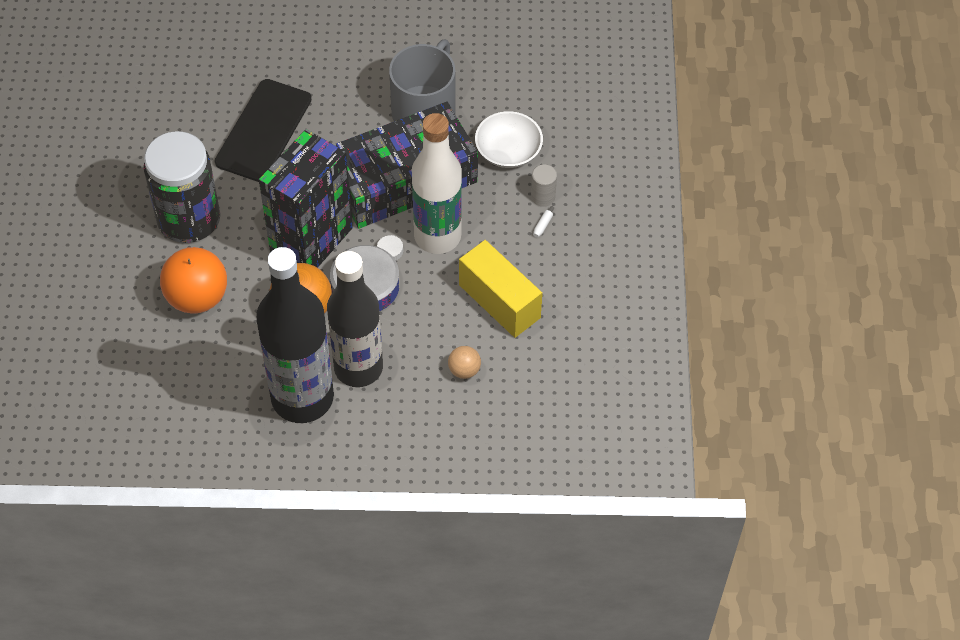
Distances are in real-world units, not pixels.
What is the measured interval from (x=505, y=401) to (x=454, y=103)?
1.419 ft

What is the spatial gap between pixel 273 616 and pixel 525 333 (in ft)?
1.559

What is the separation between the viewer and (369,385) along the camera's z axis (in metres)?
2.251

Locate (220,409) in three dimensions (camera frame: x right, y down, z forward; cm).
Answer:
(-31.1, 10.7, 223.2)

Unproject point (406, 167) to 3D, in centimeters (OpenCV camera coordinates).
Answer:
(-9.2, -19.1, 233.7)

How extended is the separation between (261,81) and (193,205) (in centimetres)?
26.9

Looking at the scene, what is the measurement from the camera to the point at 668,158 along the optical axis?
243.0 cm

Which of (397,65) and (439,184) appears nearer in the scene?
(439,184)

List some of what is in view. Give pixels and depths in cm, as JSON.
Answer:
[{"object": "mug", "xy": [421, 79], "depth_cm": 247.1}]

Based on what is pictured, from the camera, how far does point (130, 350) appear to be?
227.3cm

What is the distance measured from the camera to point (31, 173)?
2408mm

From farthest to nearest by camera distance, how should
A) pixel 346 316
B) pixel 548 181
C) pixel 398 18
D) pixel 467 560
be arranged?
pixel 398 18 → pixel 548 181 → pixel 346 316 → pixel 467 560

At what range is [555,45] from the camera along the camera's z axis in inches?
99.44

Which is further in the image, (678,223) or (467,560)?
(678,223)

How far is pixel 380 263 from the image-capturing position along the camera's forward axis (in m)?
2.300

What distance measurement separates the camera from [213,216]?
7.668 feet

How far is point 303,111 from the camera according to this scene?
2.455m

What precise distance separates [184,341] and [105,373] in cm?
10.2
